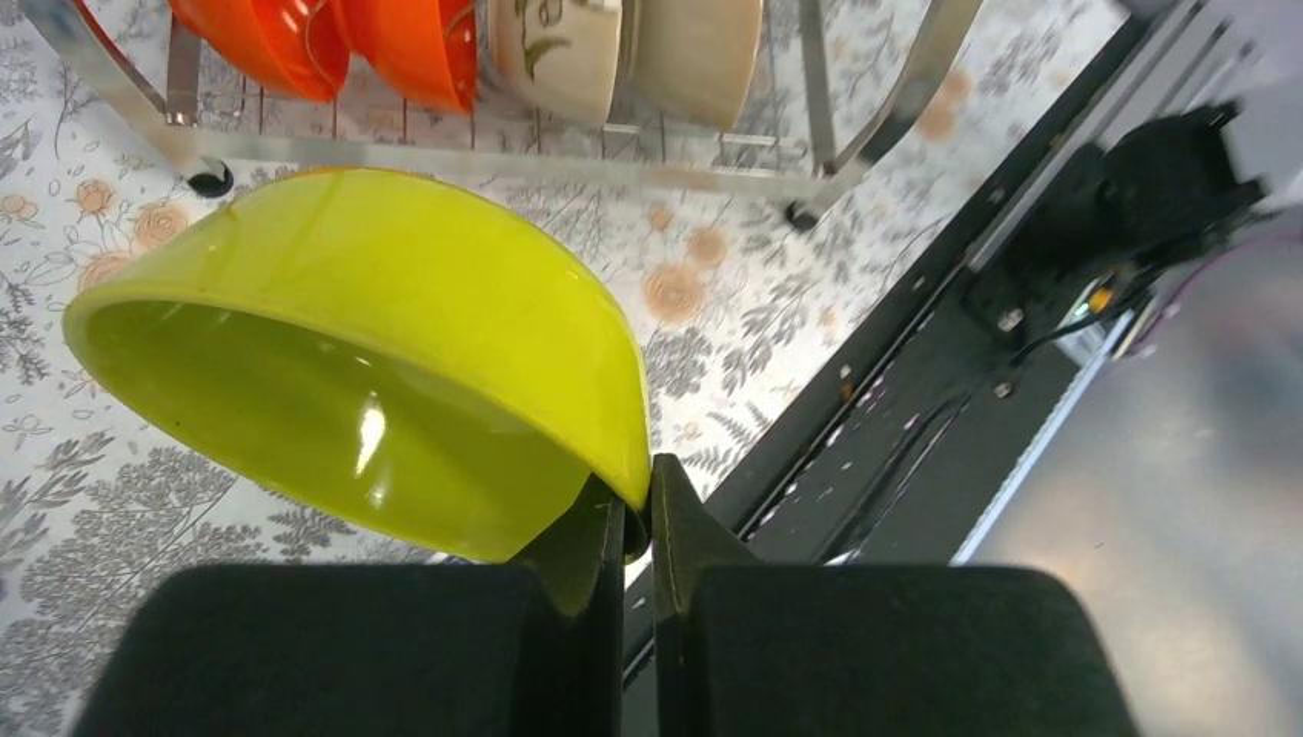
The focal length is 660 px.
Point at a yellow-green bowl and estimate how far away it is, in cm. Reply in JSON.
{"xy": [364, 338], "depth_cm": 8.8}
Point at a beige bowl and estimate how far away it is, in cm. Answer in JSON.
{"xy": [553, 37], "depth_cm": 32.1}
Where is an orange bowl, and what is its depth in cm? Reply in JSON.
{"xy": [278, 39], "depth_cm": 31.2}
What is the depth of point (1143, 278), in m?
0.519
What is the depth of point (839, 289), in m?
0.469
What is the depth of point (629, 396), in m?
0.123
